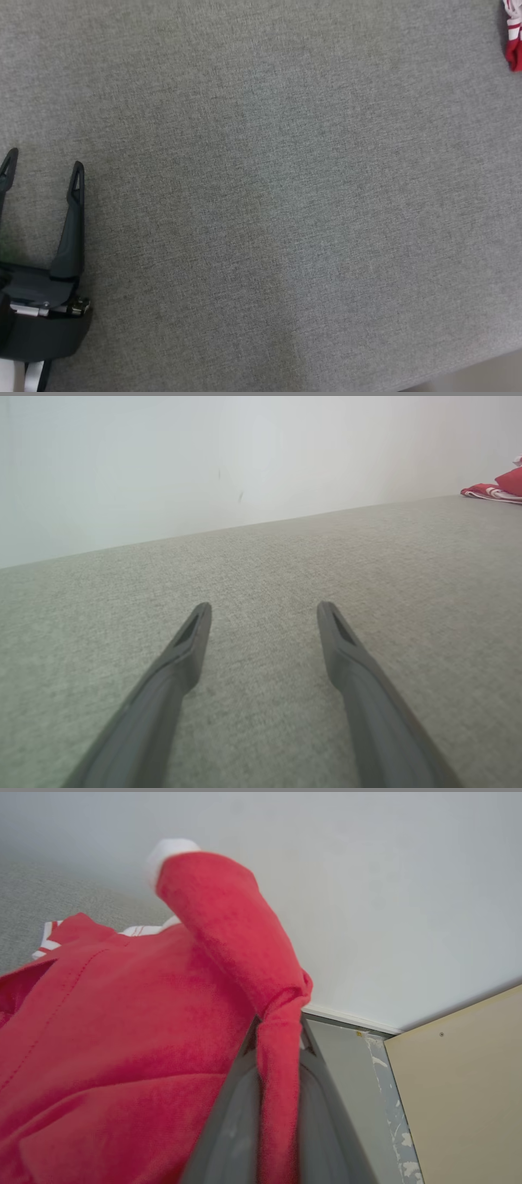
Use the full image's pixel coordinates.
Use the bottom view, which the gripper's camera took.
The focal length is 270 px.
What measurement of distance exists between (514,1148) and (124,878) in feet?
2.660

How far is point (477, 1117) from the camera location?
0.507 meters

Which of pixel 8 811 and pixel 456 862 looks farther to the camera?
pixel 456 862

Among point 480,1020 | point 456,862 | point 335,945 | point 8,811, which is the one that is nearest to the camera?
point 8,811

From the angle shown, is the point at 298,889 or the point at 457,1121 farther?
the point at 457,1121

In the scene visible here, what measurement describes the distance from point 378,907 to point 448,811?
149mm

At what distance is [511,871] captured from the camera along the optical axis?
0.378 meters

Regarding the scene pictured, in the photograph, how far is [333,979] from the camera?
1.894 feet

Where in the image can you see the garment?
(103,1036)

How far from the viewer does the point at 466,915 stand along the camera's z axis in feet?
1.455

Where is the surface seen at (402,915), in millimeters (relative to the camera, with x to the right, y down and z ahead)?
(242, -125, 444)

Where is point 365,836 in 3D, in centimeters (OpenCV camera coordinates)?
(13.7, -19.7, 34.7)

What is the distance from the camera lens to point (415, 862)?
37.2 centimetres

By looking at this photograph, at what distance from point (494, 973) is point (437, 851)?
0.403 m

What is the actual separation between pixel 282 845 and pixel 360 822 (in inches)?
3.98

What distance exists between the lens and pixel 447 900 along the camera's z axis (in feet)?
1.381

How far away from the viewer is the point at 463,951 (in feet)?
1.676

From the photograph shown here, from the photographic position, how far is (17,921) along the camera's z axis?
21.3 cm
